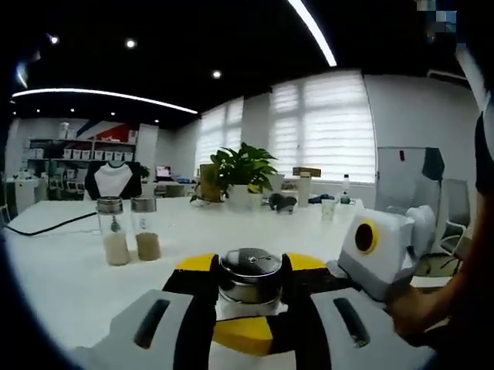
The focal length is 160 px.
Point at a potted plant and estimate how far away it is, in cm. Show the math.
Location: (244, 169)
Opposite edges: (220, 189), (268, 151)
Span in the image = √((268 - 220)² + (189 - 151)²) = 61 px
Physical span ≈ 34.0 cm
Depth = focal length · physical span / span in the image = 160 · 34.0 / 61 = 89.2 cm
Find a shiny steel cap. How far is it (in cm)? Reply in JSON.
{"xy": [140, 204], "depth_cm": 23.9}
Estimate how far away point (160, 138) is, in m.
4.569
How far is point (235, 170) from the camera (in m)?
0.853
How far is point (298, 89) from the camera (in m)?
2.333
